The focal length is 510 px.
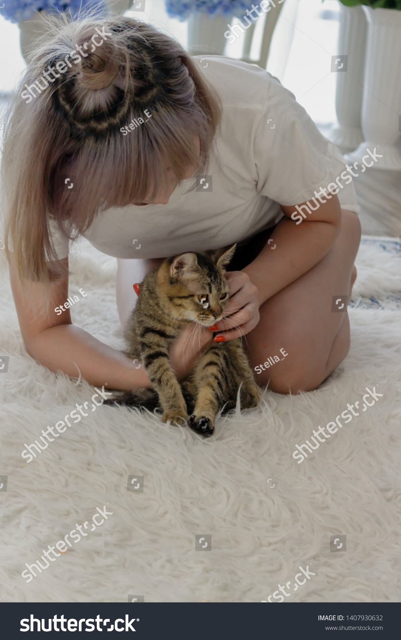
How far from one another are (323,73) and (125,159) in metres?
2.90

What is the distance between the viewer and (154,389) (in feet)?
3.70

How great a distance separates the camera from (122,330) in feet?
4.69

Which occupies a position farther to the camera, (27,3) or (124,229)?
(27,3)

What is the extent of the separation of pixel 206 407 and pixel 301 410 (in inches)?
8.4

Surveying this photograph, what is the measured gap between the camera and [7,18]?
2231mm

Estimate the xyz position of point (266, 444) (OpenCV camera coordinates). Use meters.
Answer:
(0.13, 0.24, 1.00)

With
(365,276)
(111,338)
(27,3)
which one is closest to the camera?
(111,338)

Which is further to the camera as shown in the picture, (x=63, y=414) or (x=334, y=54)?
(x=334, y=54)

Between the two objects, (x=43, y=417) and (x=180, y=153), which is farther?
(x=43, y=417)

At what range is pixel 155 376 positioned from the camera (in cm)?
110

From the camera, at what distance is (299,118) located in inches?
41.6

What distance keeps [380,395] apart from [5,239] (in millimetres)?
854

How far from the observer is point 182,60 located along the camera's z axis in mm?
816

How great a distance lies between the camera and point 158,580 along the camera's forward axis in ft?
2.45

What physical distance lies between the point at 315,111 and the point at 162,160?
118 inches

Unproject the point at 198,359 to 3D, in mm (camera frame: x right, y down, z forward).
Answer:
(-4, 91, 1169)

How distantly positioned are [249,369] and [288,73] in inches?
95.2

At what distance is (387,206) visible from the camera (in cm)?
264

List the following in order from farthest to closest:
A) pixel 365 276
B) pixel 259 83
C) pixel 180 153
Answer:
1. pixel 365 276
2. pixel 259 83
3. pixel 180 153

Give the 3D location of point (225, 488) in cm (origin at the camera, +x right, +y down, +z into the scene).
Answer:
(4, 29, 89)

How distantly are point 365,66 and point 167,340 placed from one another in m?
2.58

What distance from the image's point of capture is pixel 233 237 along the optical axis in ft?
4.08
